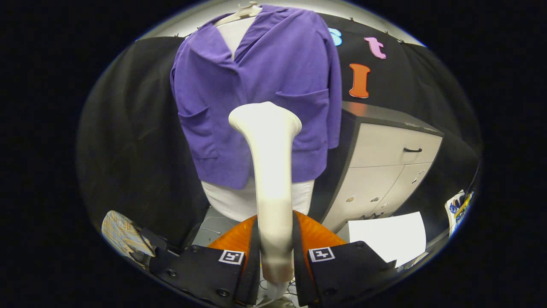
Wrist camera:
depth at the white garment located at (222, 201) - 18.4 inches
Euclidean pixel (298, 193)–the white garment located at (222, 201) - 11.1 inches
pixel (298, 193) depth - 15.1 inches
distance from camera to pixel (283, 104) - 10.8 inches
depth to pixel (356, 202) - 19.6 inches
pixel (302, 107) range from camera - 10.5 inches
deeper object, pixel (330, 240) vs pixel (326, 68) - Pixel (326, 68)
